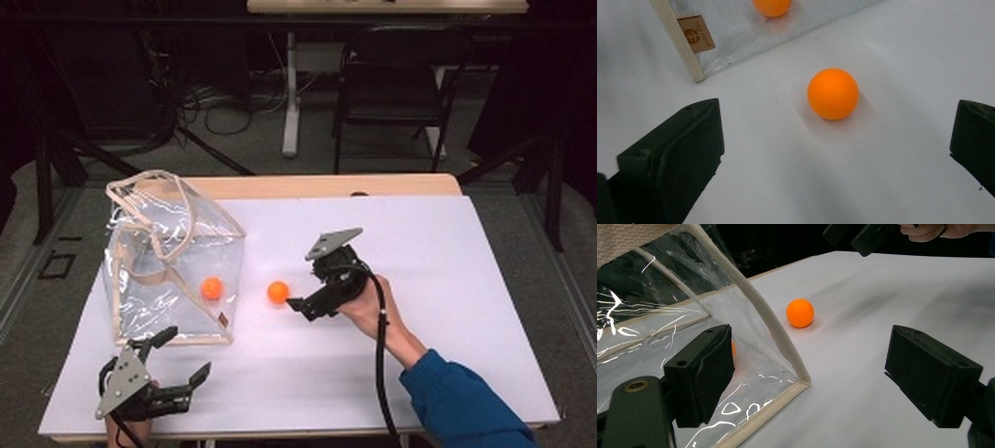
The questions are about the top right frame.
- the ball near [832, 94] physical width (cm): 3.8
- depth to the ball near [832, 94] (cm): 17.7
